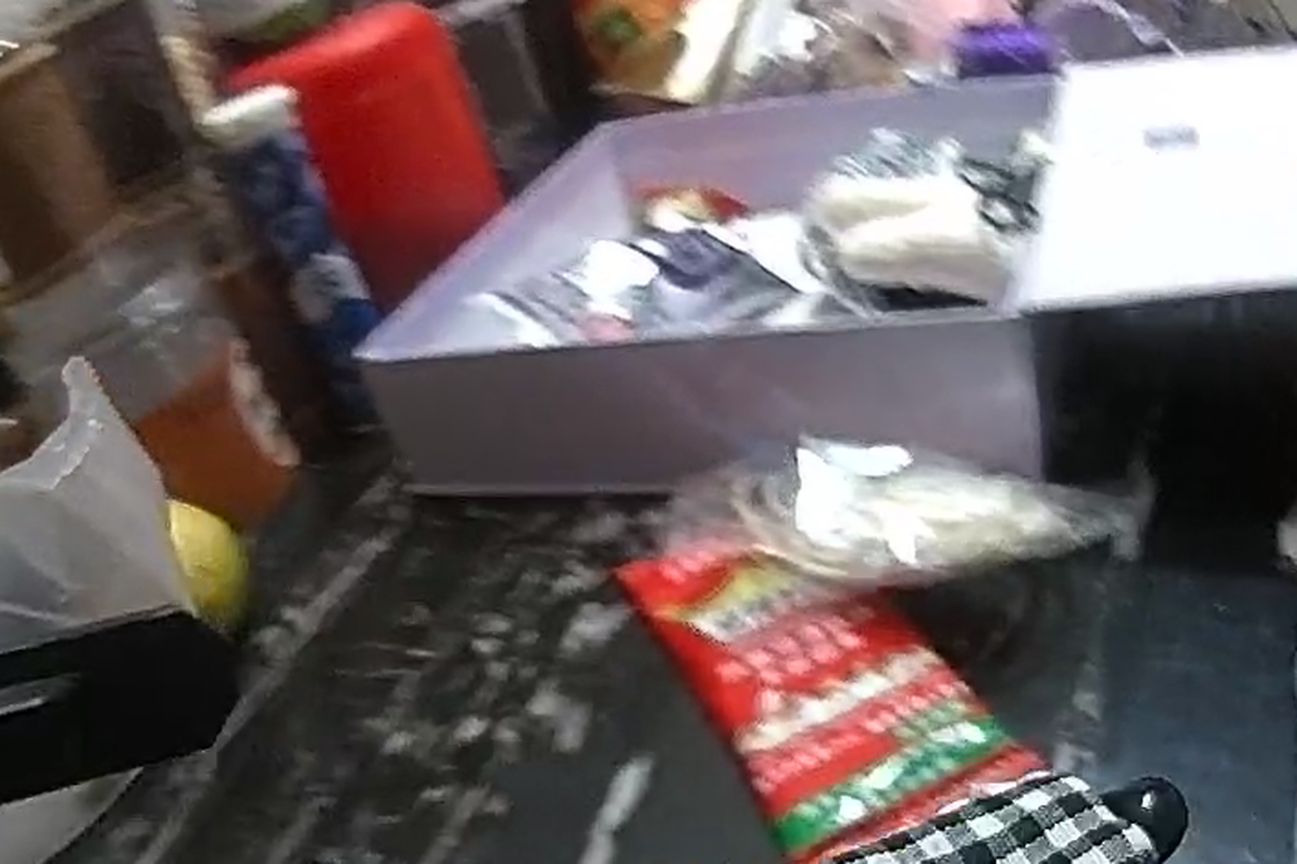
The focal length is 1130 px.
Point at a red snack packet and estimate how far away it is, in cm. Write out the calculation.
Location: (857, 734)
Edges: (724, 733), (906, 622)
Apparent size = √((906 - 724)² + (733 - 622)²) = 213 px
Physical size ≈ 5.2 cm
Distance from the camera = focal length × physical size / apparent size = 1130 × 5.2 / 213 = 27.6 cm
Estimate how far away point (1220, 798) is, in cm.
22.3
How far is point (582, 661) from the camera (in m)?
0.312
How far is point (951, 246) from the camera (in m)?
0.325
